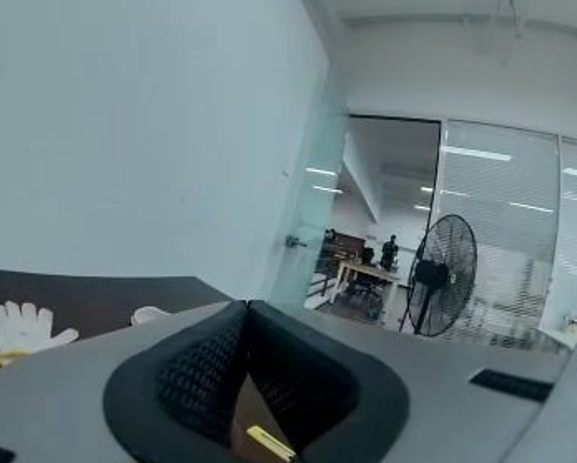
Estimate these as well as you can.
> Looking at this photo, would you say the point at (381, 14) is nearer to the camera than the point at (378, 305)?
yes
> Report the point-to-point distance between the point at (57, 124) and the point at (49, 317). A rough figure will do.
I'd say 0.5 m.
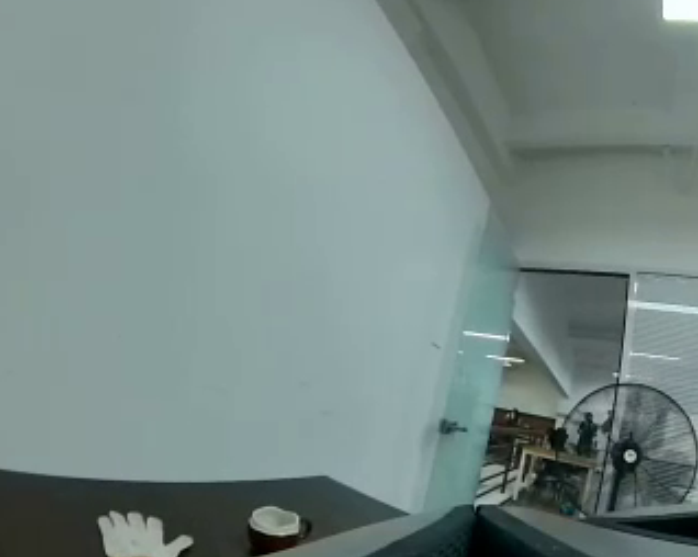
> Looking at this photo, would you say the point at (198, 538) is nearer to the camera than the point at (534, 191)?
yes
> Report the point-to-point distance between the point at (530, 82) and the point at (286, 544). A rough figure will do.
I'd say 3.3 m.
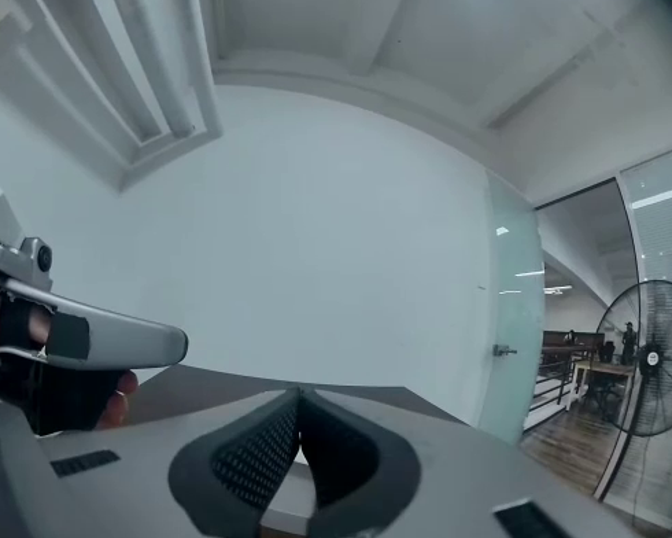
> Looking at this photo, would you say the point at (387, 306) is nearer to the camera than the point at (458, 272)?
yes
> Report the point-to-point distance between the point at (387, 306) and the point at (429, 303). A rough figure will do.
I'd say 0.3 m.
